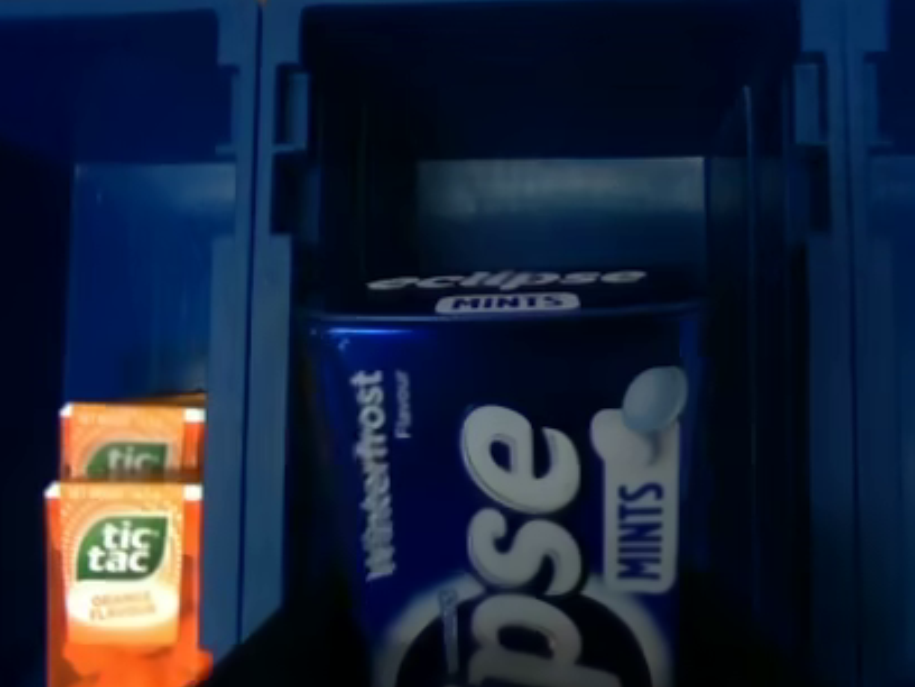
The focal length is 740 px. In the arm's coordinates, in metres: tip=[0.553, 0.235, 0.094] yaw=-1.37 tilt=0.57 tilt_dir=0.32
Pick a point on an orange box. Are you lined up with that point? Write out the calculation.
Orange box: at (128, 443)
Where the gripper would land: (534, 562)
Offset right in the picture ≈ -0.098 m
Offset up in the picture ≈ 0.009 m
Picture right, in the arm's axes = (cos(yaw), sin(yaw)) = (cos(-1.37), sin(-1.37)) = (0.199, -0.980)
Picture up, in the arm's axes = (-sin(yaw), cos(yaw)) = (0.980, 0.199)
Move = offset right × picture right + offset up × picture up = -0.098 × (0.199, -0.980) + 0.009 × (0.980, 0.199) = (-0.011, 0.098) m
Goal = tip + move = (0.553, 0.235) + (-0.011, 0.098) = (0.542, 0.333) m
Length of the move = √((-0.011)² + 0.098²) = 0.099 m
Lined up (within 0.02 m)? 0.099 ≥ 0.02, so no
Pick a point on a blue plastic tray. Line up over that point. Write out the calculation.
Blue plastic tray: at (34, 131)
Where the gripper would land: (534, 562)
Offset right in the picture ≈ -0.130 m
Offset up in the picture ≈ 0.084 m
Picture right, in the arm's axes = (cos(yaw), sin(yaw)) = (cos(-1.37), sin(-1.37)) = (0.199, -0.980)
Picture up, in the arm's axes = (-sin(yaw), cos(yaw)) = (0.980, 0.199)
Move = offset right × picture right + offset up × picture up = -0.130 × (0.199, -0.980) + 0.084 × (0.980, 0.199) = (0.056, 0.144) m
Goal = tip + move = (0.553, 0.235) + (0.056, 0.144) = (0.609, 0.379) m
Length of the move = √(0.056² + 0.144²) = 0.155 m
Lined up before moving (within 0.02 m)? 0.155 ≥ 0.02, so no
